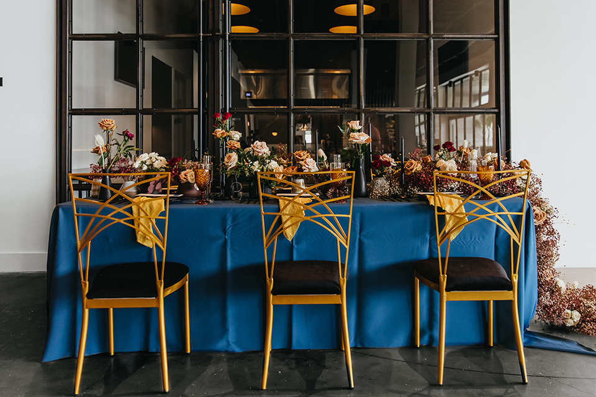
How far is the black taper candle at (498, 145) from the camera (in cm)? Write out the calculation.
Endpoints: (498, 125), (499, 170)
Actual span ≈ 27.9 cm
Span in the image = √((499 - 498)² + (170 - 125)²) = 45 px
Focal length ≈ 430 px
Depth = focal length × actual span / span in the image = 430 × 27.9 / 45 = 266.6 cm
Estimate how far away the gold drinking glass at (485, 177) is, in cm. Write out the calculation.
Endpoints: (485, 159), (485, 199)
Actual span ≈ 23.4 cm
Span in the image = 199 - 159 = 40 px
Depth = focal length × actual span / span in the image = 430 × 23.4 / 40 = 251.6 cm
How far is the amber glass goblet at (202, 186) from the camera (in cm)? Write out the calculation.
Endpoints: (202, 163), (202, 204)
Actual span ≈ 23.9 cm
Span in the image = 204 - 163 = 41 px
Depth = focal length × actual span / span in the image = 430 × 23.9 / 41 = 250.7 cm
